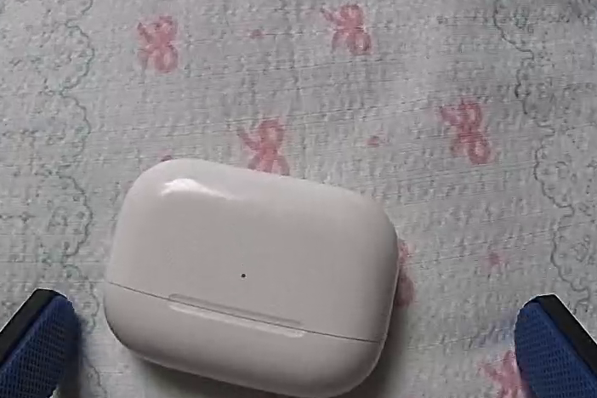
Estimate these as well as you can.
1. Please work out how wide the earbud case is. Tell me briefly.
55 millimetres or so.
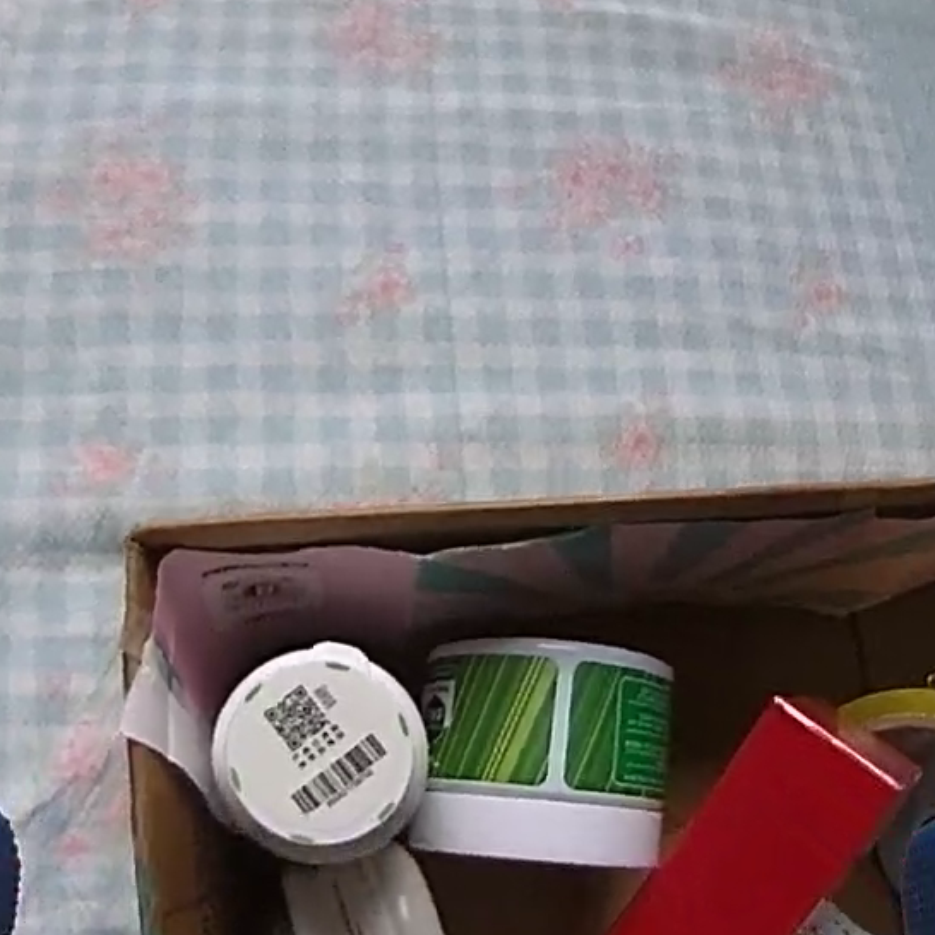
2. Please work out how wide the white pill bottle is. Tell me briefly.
44 millimetres or so.
